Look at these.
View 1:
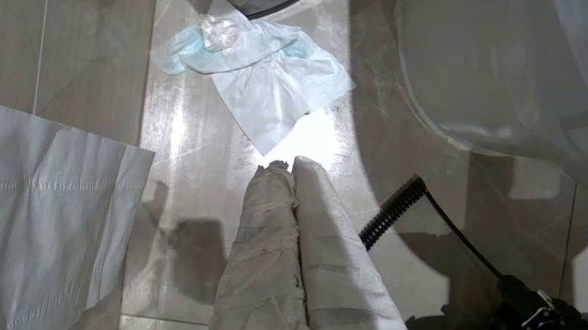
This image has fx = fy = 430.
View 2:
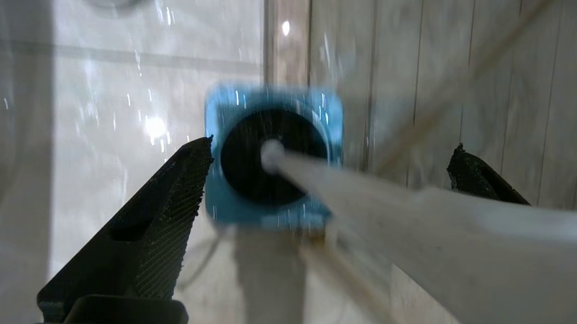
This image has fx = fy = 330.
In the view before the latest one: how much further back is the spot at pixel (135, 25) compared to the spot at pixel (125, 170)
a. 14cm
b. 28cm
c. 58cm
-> b
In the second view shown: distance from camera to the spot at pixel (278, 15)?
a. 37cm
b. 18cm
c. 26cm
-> a
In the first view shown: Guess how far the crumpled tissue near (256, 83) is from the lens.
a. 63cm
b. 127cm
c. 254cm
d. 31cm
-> a
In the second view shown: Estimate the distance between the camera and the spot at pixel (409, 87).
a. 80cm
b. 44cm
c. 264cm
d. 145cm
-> b
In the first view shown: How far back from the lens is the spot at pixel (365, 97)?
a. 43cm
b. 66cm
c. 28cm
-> b
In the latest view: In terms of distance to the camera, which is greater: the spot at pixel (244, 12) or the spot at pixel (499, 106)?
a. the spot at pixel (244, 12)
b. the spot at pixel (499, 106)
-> b
